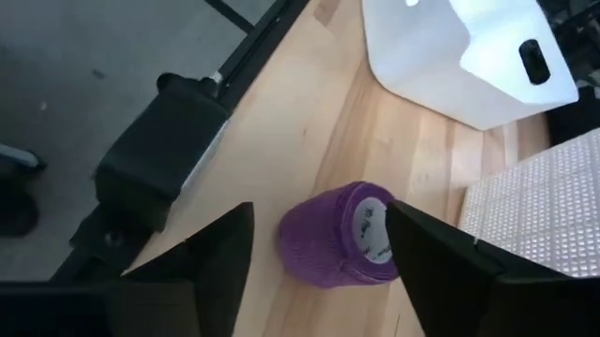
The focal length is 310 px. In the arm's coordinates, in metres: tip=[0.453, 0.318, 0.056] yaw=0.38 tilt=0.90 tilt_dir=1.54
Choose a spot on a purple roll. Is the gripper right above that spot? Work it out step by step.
Purple roll: pixel (338, 233)
Spot straight below the gripper: (263, 250)
Gap right in the image ~ 0.013 m
Gap up in the image ~ 0.000 m
Image right, in the arm's axes = (cos(yaw), sin(yaw)) = (cos(0.38), sin(0.38)) = (0.929, 0.371)
Image up, in the arm's axes = (-sin(yaw), cos(yaw)) = (-0.371, 0.929)
Move = gap right * image right + gap up * image up = 0.013 * (0.929, 0.371) + 0.000 * (-0.371, 0.929) = (0.012, 0.005) m
Goal = tip + move = (0.453, 0.318) + (0.012, 0.005) = (0.465, 0.323) m
Length of the move = sqrt(0.012**2 + 0.005**2) = 0.013 m
Lined up (within 0.02 m)? 0.013 < 0.02, so yes
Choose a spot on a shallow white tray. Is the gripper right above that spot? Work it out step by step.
Shallow white tray: pixel (458, 56)
Spot straight below the gripper: (263, 250)
Gap right in the image ~ 0.118 m
Gap up in the image ~ 0.136 m
Image right, in the arm's axes = (cos(yaw), sin(yaw)) = (cos(0.38), sin(0.38)) = (0.929, 0.371)
Image up, in the arm's axes = (-sin(yaw), cos(yaw)) = (-0.371, 0.929)
Move = gap right * image right + gap up * image up = 0.118 * (0.929, 0.371) + 0.136 * (-0.371, 0.929) = (0.059, 0.170) m
Goal = tip + move = (0.453, 0.318) + (0.059, 0.170) = (0.512, 0.488) m
Length of the move = sqrt(0.059**2 + 0.170**2) = 0.180 m
Lined up (within 0.02 m)? 0.180 >= 0.02, so no
